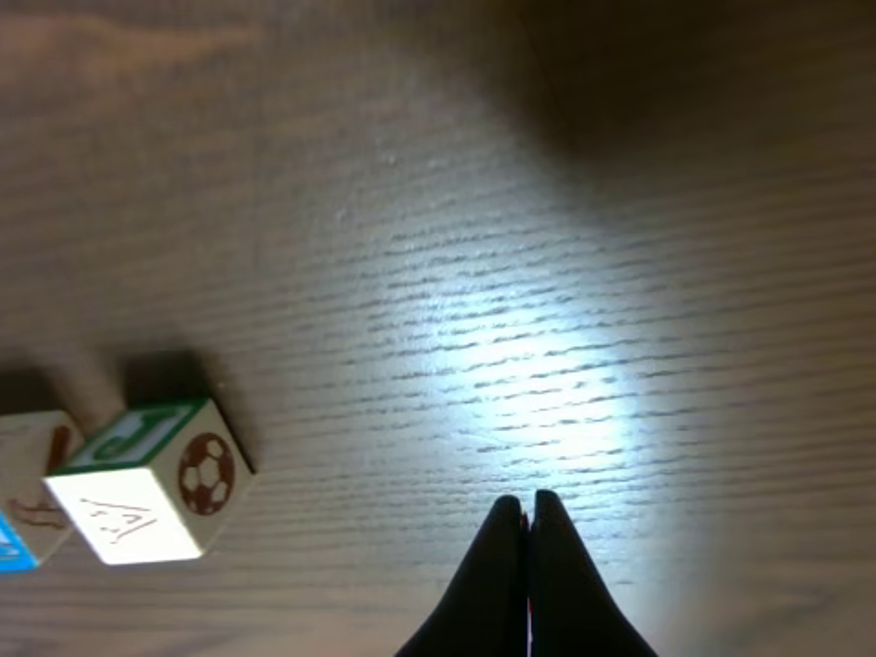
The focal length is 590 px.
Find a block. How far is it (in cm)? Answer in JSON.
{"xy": [150, 486], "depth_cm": 13.8}
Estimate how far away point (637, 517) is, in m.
0.168
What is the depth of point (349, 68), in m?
0.119
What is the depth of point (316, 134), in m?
0.126
